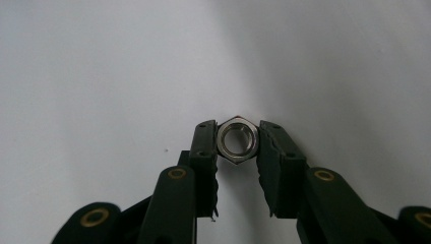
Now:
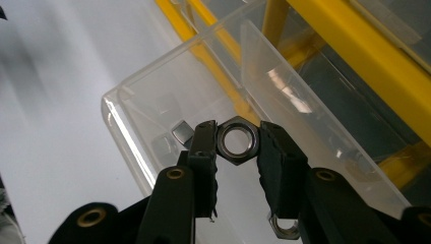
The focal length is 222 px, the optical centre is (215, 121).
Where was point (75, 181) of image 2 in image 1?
[79, 142]
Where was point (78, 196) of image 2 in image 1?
[81, 176]
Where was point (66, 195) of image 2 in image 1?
[57, 168]
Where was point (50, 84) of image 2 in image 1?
out of view
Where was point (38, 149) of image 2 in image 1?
[16, 63]
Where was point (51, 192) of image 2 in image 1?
[28, 155]
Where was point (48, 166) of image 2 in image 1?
[31, 99]
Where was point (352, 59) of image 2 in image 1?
moved
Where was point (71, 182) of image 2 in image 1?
[70, 142]
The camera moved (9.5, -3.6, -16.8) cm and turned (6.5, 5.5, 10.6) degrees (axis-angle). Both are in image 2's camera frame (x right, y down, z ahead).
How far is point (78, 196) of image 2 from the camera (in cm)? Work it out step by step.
Same point in image 1: (81, 176)
Lens distortion: small
With the camera's turn undone = (81, 176) rotated by (-6.5, -5.5, -10.6) degrees = (60, 237)
Disparity in y = 237 - 196 = 41 px
Pixels from centre = 237 - 121 = 116 px
Depth = (focal length * move down - pixels from centre * move ahead) / disparity = (222 * (-3.6) - 116 * (-16.8)) / 41 = (-799.2 - (-1948.8)) / 41 = 1149.6 / 41 = 28.0 cm
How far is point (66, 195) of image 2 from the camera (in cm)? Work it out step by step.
Same point in image 1: (57, 168)
Lens distortion: small
With the camera's turn undone = (57, 168) rotated by (-6.5, -5.5, -10.6) degrees = (31, 234)
Disparity in y = 234 - 195 = 39 px
Pixels from centre = 234 - 121 = 113 px
Depth = (focal length * move down - pixels from centre * move ahead) / disparity = (222 * (-3.6) - 113 * (-16.8)) / 39 = (-799.2 - (-1898.4)) / 39 = 1099.2 / 39 = 28.2 cm
